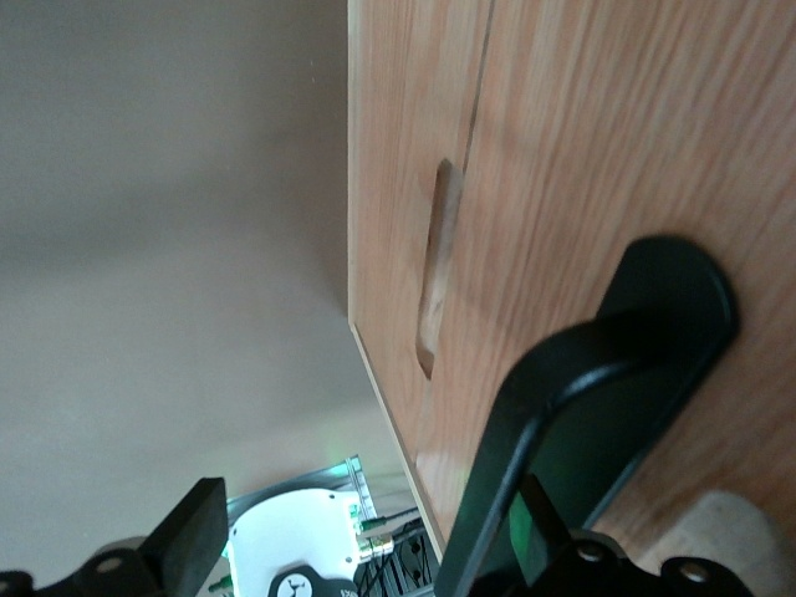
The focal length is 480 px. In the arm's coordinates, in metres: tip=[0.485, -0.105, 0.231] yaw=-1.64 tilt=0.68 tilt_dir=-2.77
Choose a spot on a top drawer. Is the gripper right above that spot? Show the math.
Top drawer: pixel (623, 163)
Where the gripper would land: (265, 154)
Gap right in the picture ≈ 0.071 m
Gap up in the picture ≈ 0.095 m
Picture right, in the arm's axes = (cos(yaw), sin(yaw)) = (cos(-1.64), sin(-1.64)) = (-0.069, -0.998)
Picture up, in the arm's axes = (-sin(yaw), cos(yaw)) = (0.998, -0.069)
Move = gap right · picture right + gap up · picture up = 0.071 · (-0.069, -0.998) + 0.095 · (0.998, -0.069) = (0.090, -0.077) m
New position = tip + move = (0.485, -0.105) + (0.090, -0.077) = (0.575, -0.182) m
Distance to move = √(0.090² + (-0.077)²) = 0.118 m
Lined up (within 0.02 m)? 0.118 ≥ 0.02, so no
